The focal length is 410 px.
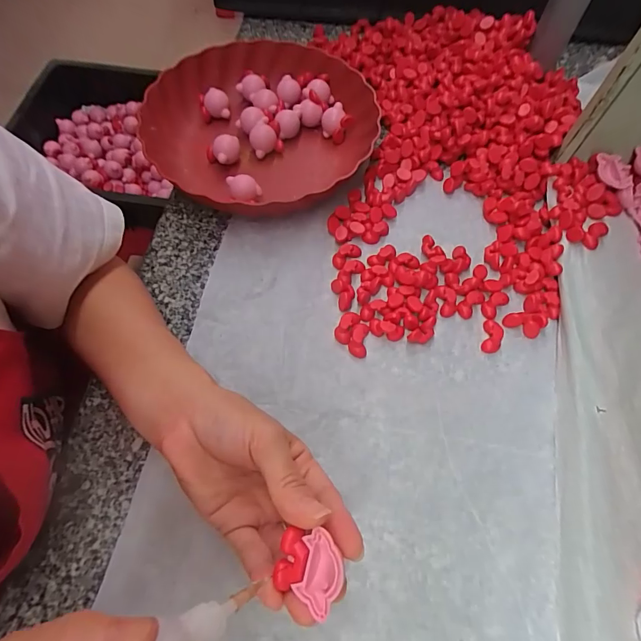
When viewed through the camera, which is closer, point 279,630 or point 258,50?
point 279,630

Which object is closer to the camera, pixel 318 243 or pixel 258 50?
pixel 318 243

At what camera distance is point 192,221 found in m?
0.424

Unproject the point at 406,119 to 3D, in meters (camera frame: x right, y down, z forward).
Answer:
(0.099, -0.232, 0.471)

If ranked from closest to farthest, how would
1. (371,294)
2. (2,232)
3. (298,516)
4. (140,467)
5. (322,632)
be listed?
(298,516) < (2,232) < (322,632) < (140,467) < (371,294)

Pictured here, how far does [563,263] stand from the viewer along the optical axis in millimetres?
382

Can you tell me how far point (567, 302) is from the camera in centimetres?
36.3

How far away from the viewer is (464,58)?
0.472 m

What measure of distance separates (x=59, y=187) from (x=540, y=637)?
448 millimetres

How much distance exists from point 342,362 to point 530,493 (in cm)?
17.7

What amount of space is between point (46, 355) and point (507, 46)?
0.582 metres

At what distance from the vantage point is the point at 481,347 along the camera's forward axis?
0.368 metres

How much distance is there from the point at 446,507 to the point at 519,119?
40.3 cm

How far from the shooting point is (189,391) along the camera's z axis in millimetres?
250

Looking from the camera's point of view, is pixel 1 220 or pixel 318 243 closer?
pixel 1 220

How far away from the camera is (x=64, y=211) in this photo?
0.919 ft

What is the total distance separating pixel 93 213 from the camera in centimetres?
31.0

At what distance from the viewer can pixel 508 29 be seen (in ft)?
1.570

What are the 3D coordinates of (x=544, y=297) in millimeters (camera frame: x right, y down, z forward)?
(210, -22, 383)

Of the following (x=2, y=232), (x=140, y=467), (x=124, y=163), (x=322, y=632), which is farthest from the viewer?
(x=124, y=163)

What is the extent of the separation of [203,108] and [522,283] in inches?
15.69

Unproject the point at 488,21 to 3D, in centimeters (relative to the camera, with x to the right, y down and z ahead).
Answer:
(20.4, -36.4, 49.8)

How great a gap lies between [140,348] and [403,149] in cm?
34.0
